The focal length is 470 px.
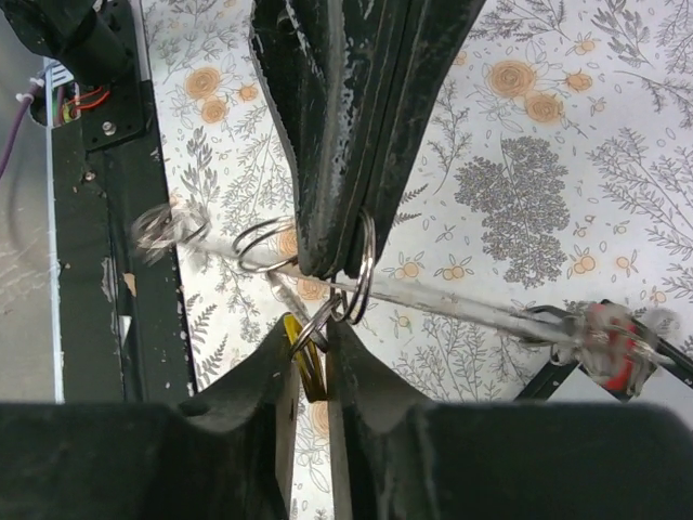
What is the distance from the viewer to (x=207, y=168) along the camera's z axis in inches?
17.65

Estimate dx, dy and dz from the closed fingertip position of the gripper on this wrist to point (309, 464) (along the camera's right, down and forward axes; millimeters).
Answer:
(-18, 134, 201)

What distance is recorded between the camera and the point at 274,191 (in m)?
0.429

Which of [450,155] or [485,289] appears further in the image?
[450,155]

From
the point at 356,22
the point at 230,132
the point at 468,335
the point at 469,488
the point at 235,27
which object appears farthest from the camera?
the point at 235,27

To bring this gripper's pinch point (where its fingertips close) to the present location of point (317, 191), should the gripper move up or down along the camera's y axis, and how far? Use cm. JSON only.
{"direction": "up", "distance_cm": 3.4}

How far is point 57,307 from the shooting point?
42.1 centimetres

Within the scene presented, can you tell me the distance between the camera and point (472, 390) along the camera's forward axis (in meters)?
0.350

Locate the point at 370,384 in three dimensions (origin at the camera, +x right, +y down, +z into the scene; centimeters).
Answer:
(0.4, 2.3, 8.9)

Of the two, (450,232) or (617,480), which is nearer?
(617,480)

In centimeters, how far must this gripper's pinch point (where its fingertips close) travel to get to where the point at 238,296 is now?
26.6

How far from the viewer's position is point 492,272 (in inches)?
14.79

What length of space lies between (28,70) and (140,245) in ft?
0.980

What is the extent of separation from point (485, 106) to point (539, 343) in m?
0.211

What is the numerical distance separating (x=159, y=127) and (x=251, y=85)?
105 millimetres

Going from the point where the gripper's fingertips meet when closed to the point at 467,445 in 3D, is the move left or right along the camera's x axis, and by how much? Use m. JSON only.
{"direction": "right", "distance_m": 0.019}

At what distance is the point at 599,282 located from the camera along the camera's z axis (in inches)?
14.24

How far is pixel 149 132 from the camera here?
1.549 ft

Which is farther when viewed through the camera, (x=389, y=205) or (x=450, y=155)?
(x=450, y=155)

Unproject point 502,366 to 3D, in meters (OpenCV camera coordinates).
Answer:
(0.115, 0.079, 0.353)

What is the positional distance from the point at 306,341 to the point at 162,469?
93mm

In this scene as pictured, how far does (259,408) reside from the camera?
0.242ft

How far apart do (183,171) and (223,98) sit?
0.088 m

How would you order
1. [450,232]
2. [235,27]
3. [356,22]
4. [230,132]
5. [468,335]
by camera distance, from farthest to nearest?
[235,27]
[230,132]
[450,232]
[468,335]
[356,22]

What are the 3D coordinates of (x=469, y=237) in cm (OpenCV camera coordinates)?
(9.9, -1.8, 38.8)

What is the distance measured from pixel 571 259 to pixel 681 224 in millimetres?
84

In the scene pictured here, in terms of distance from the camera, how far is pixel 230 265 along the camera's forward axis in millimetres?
412
